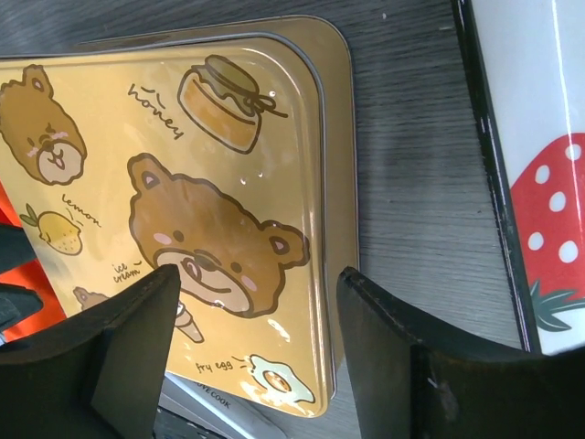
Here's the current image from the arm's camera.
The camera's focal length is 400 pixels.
Operator: Guess how far the spot at (186, 320) is from the lens. I need it in inches.
Robot: 7.9
Operator: Can you see whether the spot at (326, 86) or the spot at (86, 296) is farther from the camera?
Robot: spot at (86, 296)
Operator: What's the depth of the spot at (388, 370) in this frame? I need it in inches.
Robot: 3.5
Operator: Please tell me the depth of the spot at (92, 325) as seen from the camera. I need it in inches.
Robot: 3.3
